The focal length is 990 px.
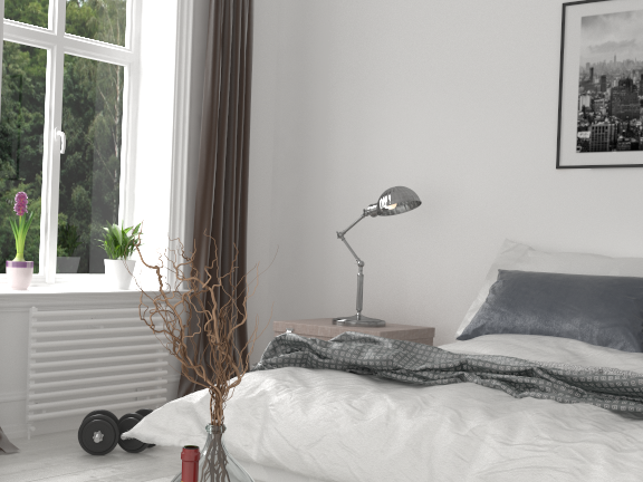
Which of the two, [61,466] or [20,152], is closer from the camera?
[61,466]

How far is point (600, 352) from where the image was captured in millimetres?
3951

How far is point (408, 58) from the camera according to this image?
5.45 metres

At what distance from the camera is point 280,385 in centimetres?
308

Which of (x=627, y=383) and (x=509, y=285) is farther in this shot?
(x=509, y=285)

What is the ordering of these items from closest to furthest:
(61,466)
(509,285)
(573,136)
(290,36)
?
1. (61,466)
2. (509,285)
3. (573,136)
4. (290,36)

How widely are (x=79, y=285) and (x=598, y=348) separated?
106 inches

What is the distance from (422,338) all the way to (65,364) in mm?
1756

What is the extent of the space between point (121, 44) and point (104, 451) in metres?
2.36

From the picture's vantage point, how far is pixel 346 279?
18.5ft

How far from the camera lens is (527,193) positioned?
16.5 feet

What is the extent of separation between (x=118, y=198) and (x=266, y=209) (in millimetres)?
936

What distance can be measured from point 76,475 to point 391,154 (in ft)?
8.38

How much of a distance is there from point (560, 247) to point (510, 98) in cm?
80

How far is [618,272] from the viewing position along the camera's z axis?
445cm

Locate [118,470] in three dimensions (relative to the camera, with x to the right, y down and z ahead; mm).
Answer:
(-824, 933, 3978)

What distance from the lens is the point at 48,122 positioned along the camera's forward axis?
5.04m

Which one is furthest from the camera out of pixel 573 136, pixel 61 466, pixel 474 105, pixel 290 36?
pixel 290 36

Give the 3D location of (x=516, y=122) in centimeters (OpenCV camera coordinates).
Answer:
(98, -60, 507)

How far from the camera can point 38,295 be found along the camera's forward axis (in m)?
4.52

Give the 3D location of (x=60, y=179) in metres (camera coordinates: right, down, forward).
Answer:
(-1.37, -0.33, 5.14)

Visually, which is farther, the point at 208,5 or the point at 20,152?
the point at 208,5

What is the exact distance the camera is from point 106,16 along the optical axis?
17.6 feet
